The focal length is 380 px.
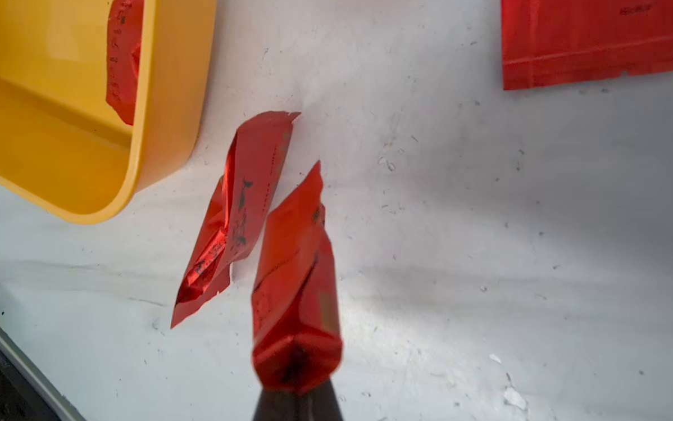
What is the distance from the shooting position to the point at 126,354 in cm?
27.1

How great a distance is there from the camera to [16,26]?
24.7 centimetres

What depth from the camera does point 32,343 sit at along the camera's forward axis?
323mm

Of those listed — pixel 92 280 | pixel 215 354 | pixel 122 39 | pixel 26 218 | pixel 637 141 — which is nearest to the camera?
pixel 637 141

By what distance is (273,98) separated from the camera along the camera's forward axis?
7.90 inches

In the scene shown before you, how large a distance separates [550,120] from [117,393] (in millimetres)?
318

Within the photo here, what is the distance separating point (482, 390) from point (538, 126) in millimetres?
106

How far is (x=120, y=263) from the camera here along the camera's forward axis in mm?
266

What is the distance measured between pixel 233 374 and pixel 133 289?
0.313ft

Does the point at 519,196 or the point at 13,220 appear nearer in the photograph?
the point at 519,196

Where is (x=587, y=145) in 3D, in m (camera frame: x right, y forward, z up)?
(0.094, 0.151, 0.024)

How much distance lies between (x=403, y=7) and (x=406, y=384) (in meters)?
0.163

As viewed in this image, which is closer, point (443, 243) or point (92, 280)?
point (443, 243)

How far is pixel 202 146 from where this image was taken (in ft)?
0.735

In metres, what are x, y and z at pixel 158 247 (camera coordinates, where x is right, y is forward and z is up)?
(-0.121, 0.249, -0.022)

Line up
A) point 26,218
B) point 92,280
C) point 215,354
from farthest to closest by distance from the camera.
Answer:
point 26,218
point 92,280
point 215,354

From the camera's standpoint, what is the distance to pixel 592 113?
14.9 cm

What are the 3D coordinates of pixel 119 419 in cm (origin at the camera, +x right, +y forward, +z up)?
(-16.0, 28.0, -14.1)

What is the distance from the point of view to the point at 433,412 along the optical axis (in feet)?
0.611

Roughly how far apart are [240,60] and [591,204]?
178mm

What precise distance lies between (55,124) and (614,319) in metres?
0.333

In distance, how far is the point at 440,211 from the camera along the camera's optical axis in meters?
0.174

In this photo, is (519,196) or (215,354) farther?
(215,354)
